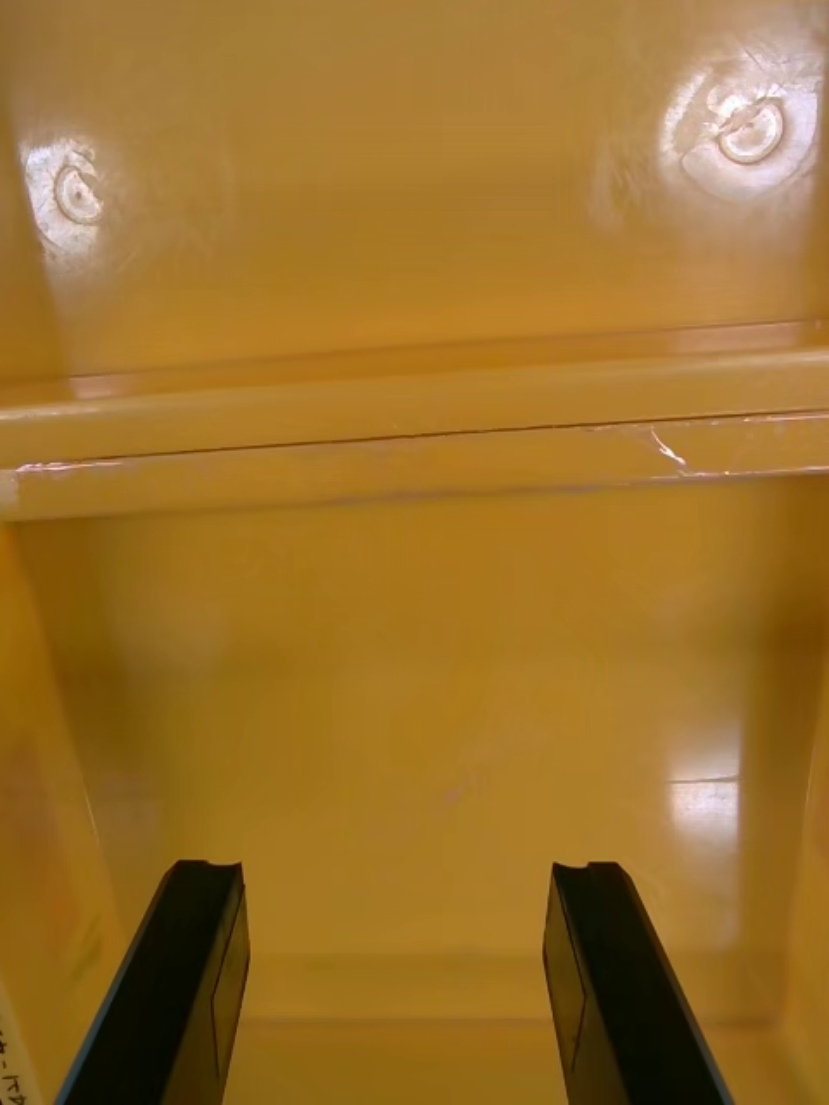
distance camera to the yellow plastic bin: 0.173m
